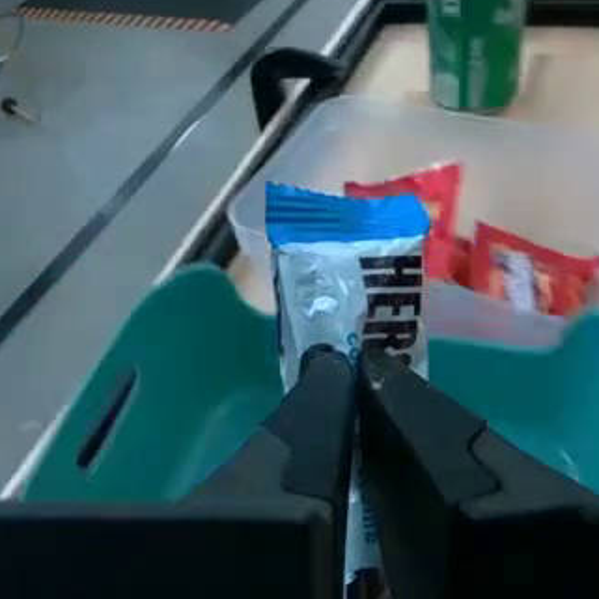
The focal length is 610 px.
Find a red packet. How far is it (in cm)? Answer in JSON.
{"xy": [538, 278], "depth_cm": 30.2}
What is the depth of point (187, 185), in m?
1.90
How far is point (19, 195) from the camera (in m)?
2.04
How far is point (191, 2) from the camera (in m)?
2.98
